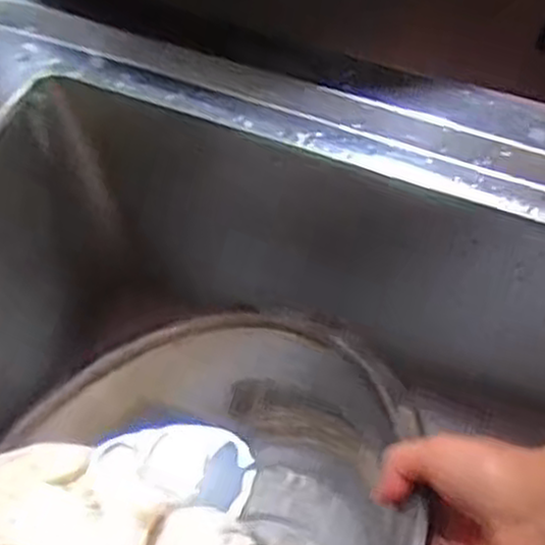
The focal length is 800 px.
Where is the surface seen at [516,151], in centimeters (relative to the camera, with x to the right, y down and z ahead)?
(14.6, -7.1, 47.9)

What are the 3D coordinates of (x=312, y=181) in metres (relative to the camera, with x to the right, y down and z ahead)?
(0.027, -0.055, 0.519)

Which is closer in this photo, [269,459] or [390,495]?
[390,495]

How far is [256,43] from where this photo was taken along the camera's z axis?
54.4cm

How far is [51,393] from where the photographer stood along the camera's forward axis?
614mm

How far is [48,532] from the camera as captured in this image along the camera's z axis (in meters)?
0.54

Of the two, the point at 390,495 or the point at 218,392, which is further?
the point at 218,392

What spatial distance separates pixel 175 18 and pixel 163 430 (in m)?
0.30

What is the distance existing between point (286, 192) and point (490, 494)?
257 mm

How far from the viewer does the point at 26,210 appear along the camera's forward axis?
645 millimetres

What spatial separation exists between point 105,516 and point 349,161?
284 mm

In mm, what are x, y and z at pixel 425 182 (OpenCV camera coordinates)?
(92, -52, 481)

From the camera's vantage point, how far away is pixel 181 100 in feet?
1.73

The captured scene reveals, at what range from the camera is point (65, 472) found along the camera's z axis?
23.32 inches

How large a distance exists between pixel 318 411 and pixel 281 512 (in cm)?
8.3

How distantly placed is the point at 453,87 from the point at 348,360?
0.18m

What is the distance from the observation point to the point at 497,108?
1.615ft

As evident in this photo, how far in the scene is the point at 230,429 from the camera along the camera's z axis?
24.36 inches

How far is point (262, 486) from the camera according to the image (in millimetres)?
605

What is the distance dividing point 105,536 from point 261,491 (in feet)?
0.43
